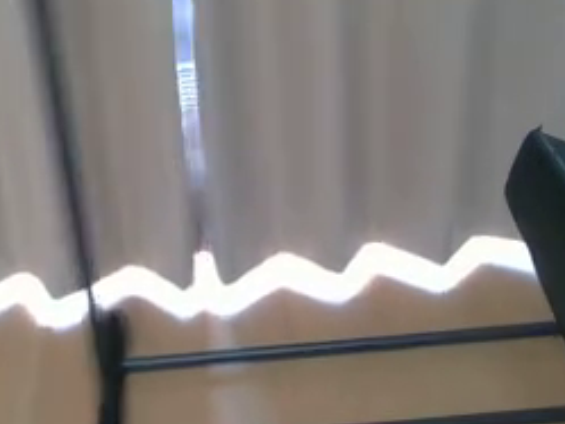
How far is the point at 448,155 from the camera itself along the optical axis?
3.759 feet

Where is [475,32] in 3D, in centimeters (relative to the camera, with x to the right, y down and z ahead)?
(25.7, -24.6, 105.4)

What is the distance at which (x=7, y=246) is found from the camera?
1.179m

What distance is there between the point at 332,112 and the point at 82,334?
51.6cm

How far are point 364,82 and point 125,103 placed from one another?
346 millimetres

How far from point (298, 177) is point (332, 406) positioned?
1.131 feet

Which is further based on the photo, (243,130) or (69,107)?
(243,130)

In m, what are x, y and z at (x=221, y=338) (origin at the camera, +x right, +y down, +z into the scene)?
(-0.098, 0.192, 1.151)

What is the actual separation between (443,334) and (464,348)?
0.035 meters

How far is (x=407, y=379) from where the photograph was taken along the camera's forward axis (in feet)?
3.544

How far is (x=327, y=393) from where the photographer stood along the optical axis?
1.062 m

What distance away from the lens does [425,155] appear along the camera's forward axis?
45.46 inches

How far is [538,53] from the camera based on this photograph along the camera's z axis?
1101 mm

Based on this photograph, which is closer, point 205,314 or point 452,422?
point 452,422

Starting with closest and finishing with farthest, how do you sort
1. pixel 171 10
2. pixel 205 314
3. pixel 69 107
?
pixel 69 107, pixel 171 10, pixel 205 314

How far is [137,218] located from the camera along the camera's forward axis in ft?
3.913

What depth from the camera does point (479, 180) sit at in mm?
1204

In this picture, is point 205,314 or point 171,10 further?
point 205,314

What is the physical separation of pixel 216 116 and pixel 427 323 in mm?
448

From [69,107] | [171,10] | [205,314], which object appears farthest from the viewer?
[205,314]

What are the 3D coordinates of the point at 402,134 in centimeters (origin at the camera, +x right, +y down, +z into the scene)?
(17.3, -11.8, 114.5)

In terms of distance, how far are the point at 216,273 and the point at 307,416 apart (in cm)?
30.0

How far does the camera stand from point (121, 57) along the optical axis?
104.6 centimetres
